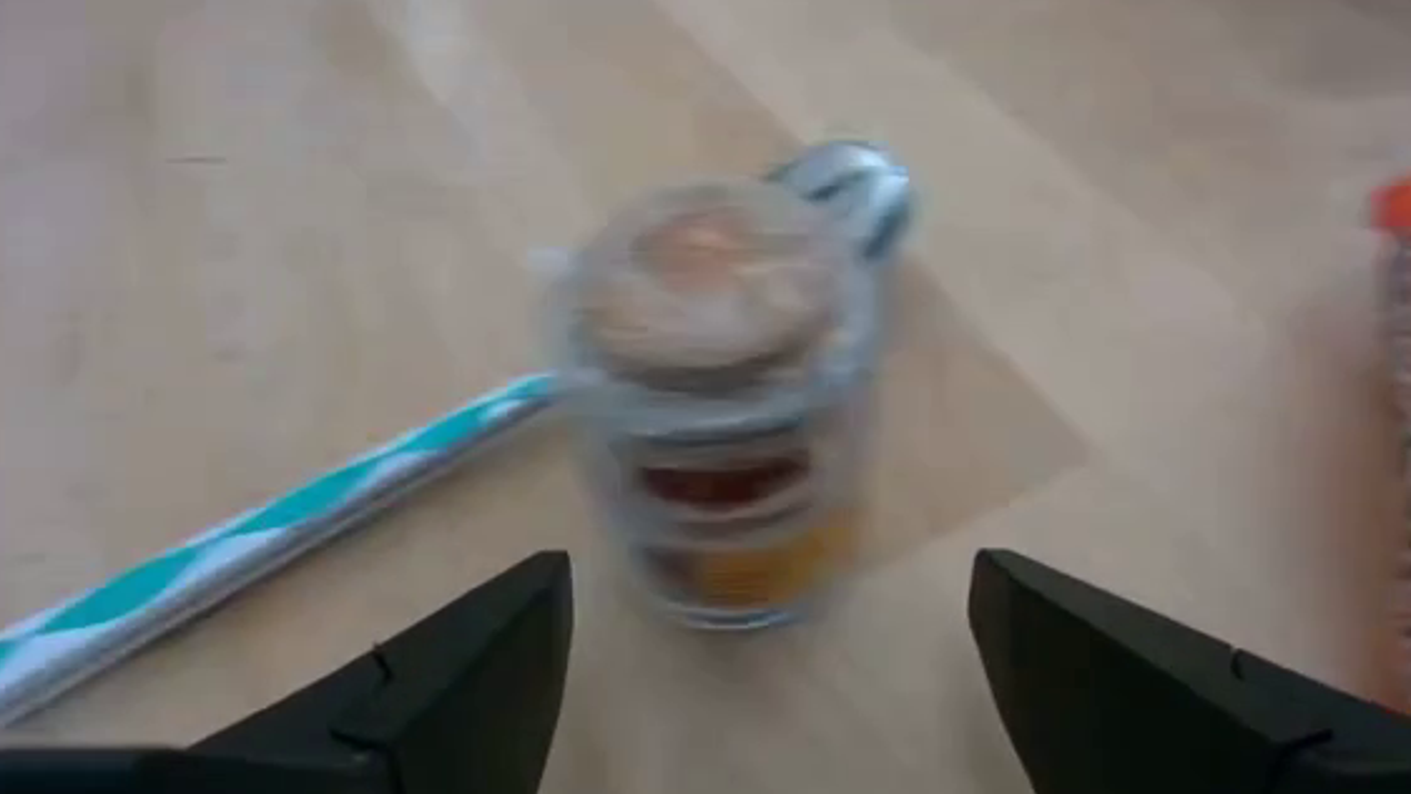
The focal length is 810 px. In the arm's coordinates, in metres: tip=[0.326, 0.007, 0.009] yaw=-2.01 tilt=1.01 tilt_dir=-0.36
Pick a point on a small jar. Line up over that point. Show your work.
Small jar: pixel (719, 290)
Going straight down, the gripper lands at: (770, 580)
Offset right in the picture ≈ -0.002 m
Offset up in the picture ≈ 0.016 m
Picture right, in the arm's axes = (cos(yaw), sin(yaw)) = (cos(-2.01), sin(-2.01)) = (-0.425, -0.905)
Picture up, in the arm's axes = (-sin(yaw), cos(yaw)) = (0.905, -0.425)
Move = offset right × picture right + offset up × picture up = -0.002 × (-0.425, -0.905) + 0.016 × (0.905, -0.425) = (0.015, -0.005) m
New position = tip + move = (0.326, 0.007) + (0.015, -0.005) = (0.341, 0.002) m
Distance to move = √(0.015² + (-0.005)²) = 0.016 m
Lined up before moving (within 0.02 m)? 0.016 < 0.02, so yes
